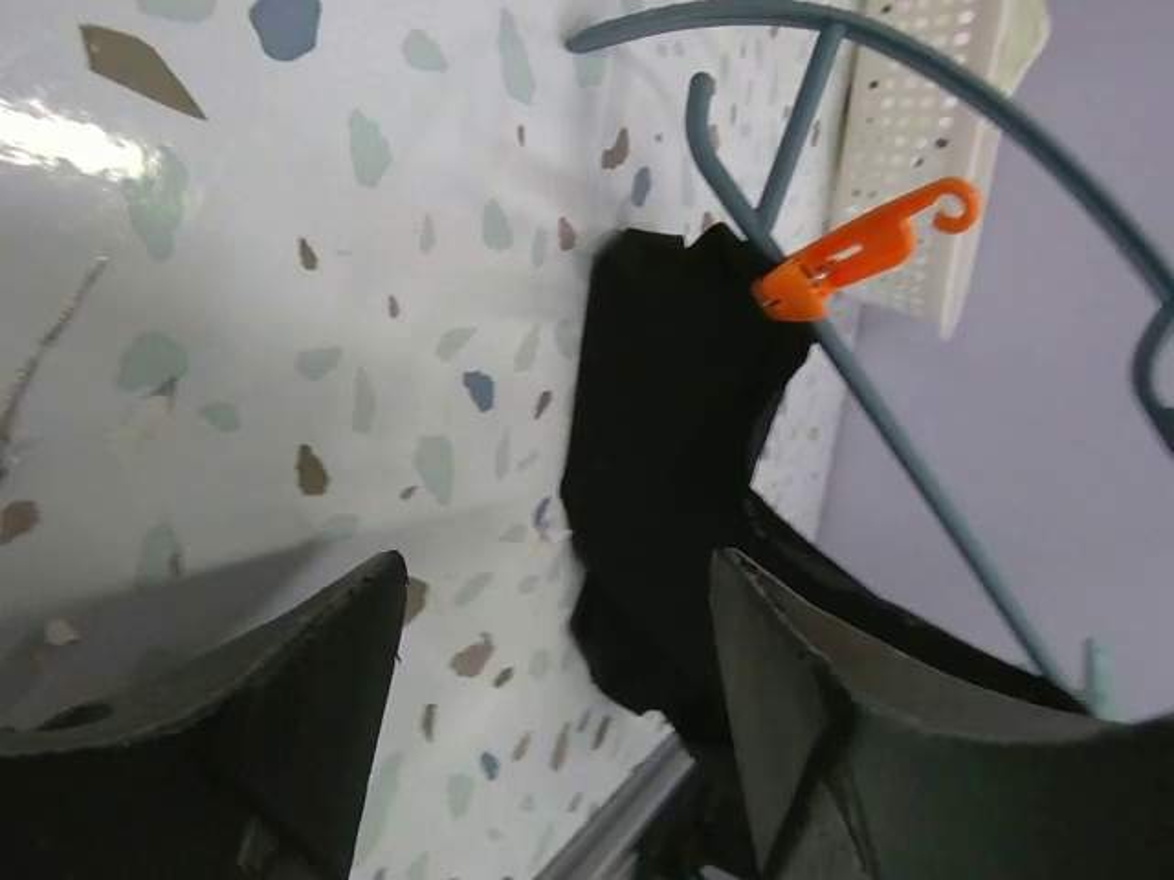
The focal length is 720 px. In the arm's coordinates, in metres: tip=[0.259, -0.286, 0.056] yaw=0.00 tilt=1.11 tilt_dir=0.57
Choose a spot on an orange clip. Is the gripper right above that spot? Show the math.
Orange clip: at (874, 242)
Where the gripper would land: (387, 513)
Error right in the picture ≈ 0.096 m
Error up in the picture ≈ 0.062 m
Picture right, in the arm's axes = (cos(yaw), sin(yaw)) = (cos(0.00), sin(0.00)) = (1.000, 0.000)
Picture up, in the arm's axes = (-sin(yaw), cos(yaw)) = (0.000, 1.000)
Move = error right * picture right + error up * picture up = 0.096 * (1.000, 0.000) + 0.062 * (0.000, 1.000) = (0.096, 0.062) m
New position = tip + move = (0.259, -0.286) + (0.096, 0.062) = (0.355, -0.224) m
Distance to move = sqrt(0.096^2 + 0.062^2) = 0.114 m
Lined up (within 0.02 m)? 0.114 >= 0.02, so no
